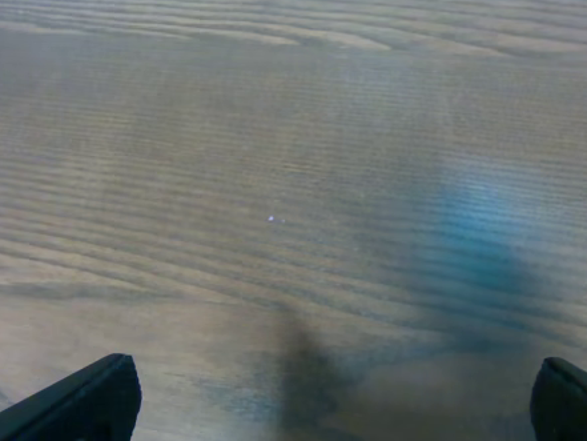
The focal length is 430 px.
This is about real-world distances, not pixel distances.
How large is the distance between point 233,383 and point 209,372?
0.039 ft

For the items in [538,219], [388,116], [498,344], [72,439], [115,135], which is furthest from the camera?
[115,135]

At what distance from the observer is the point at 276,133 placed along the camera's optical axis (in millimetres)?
251

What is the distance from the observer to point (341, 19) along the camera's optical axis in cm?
29.6

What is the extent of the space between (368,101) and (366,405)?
0.167 meters

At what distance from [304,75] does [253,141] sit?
0.059m

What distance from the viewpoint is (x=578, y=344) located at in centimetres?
16.8

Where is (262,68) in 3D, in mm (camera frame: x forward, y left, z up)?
(281, 19, 97)

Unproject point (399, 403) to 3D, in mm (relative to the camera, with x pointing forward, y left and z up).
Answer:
(168, -43, -73)

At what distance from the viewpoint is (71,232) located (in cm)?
23.7

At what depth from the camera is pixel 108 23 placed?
331mm

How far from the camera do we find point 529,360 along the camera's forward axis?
0.552 feet

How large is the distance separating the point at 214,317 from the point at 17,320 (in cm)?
9.6

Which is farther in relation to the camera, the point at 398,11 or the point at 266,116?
the point at 398,11

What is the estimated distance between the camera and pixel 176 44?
0.306 metres

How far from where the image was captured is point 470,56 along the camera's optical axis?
0.260 meters

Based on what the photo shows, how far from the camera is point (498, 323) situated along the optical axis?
0.177 m

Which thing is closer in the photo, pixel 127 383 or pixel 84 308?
pixel 127 383

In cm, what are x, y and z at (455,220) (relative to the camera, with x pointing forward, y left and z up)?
(20.5, -8.0, 0.0)

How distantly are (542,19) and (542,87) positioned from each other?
6.3 cm

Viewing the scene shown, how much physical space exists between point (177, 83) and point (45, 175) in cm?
9.5

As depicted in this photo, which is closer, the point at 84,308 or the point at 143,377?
the point at 143,377

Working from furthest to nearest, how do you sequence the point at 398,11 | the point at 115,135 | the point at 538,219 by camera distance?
the point at 398,11 → the point at 115,135 → the point at 538,219
